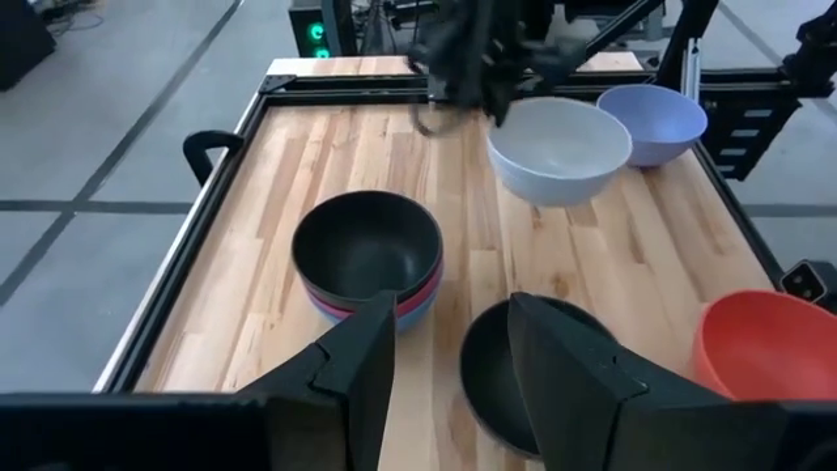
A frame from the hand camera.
Which horizontal direction does the white bowl at x=559, y=145 take toward the black round bowl at x=368, y=237 in this image, right or left?
Left.
Which is it in the photo: is the black round bowl at x=368, y=237 up or down from the white bowl at x=559, y=145?
Down.
